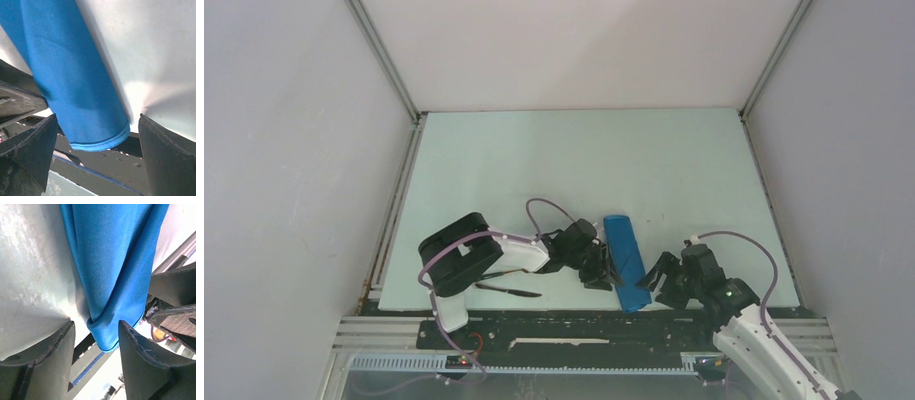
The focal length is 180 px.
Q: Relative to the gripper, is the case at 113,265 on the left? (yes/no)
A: no
